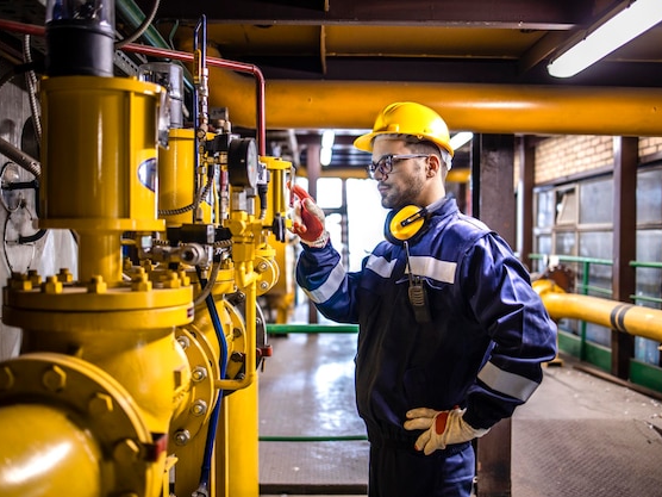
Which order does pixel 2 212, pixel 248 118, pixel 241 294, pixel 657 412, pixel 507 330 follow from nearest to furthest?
pixel 507 330
pixel 2 212
pixel 241 294
pixel 248 118
pixel 657 412

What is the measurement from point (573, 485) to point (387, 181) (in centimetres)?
245

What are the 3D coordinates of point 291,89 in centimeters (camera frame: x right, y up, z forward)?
(-21, 84, 292)

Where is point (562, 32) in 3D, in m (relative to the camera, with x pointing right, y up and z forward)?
(1.16, 1.08, 2.75)

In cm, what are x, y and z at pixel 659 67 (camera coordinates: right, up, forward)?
(191, 106, 323)

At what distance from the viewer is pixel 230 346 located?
2.00m

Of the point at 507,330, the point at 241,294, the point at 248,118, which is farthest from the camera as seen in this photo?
the point at 248,118

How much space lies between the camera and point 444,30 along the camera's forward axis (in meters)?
2.86

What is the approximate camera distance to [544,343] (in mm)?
1647

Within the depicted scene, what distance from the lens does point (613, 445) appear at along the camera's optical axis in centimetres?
388

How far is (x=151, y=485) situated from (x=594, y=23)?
8.27 ft

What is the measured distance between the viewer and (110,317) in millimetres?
955

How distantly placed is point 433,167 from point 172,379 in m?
1.33

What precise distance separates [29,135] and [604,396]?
17.2 ft

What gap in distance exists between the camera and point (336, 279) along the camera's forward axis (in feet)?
6.83

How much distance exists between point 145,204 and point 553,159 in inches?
326

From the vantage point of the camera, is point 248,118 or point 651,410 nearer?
point 248,118

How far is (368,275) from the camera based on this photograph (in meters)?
2.10

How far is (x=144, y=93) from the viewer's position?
1.01m

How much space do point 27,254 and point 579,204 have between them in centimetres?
716

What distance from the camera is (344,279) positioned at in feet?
6.94

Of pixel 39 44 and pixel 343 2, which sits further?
pixel 343 2
